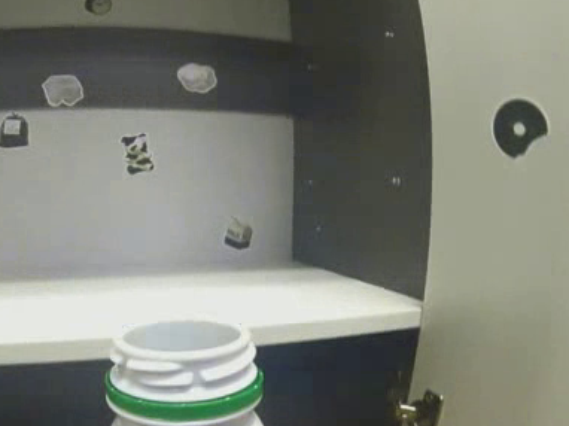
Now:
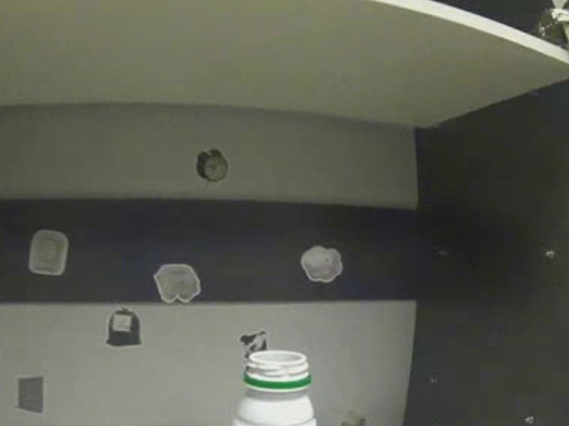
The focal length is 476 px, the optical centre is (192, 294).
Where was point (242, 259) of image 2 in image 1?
[123, 73]
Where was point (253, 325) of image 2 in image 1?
[134, 127]
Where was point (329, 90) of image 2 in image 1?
out of view
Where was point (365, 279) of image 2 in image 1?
[240, 93]
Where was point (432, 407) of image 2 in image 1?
[313, 210]
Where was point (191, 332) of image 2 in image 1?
[76, 134]
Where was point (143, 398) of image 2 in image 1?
[31, 200]
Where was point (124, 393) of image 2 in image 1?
[13, 196]
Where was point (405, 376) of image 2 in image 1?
[288, 193]
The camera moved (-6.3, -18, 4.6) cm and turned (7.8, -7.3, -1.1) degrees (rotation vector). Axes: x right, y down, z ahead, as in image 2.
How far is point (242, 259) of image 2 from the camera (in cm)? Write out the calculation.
Same point in image 1: (123, 73)
Lens distortion: too large to triangulate
Estimated depth ~ 49.9 cm
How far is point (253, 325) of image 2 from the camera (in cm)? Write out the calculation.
Same point in image 1: (134, 127)
Lens distortion: too large to triangulate
Estimated depth ~ 50.8 cm
